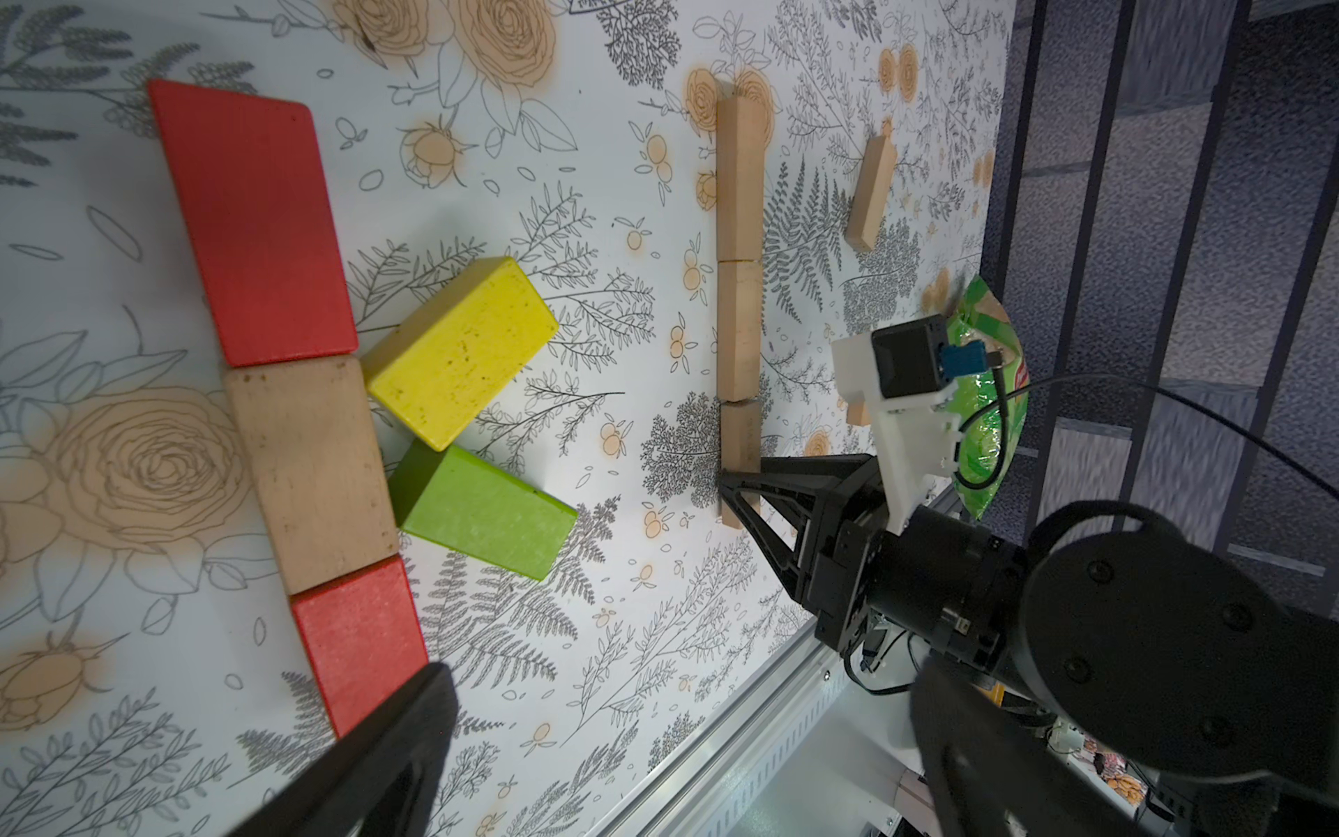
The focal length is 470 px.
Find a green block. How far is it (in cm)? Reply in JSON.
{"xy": [462, 503], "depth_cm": 15.9}
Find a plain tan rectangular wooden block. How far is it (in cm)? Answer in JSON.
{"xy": [300, 405], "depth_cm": 12.4}
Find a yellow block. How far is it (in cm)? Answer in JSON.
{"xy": [448, 358], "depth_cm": 14.8}
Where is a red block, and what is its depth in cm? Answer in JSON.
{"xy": [239, 144], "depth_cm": 10.9}
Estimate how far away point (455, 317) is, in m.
0.15
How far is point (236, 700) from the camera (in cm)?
14.9
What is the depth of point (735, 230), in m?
0.25
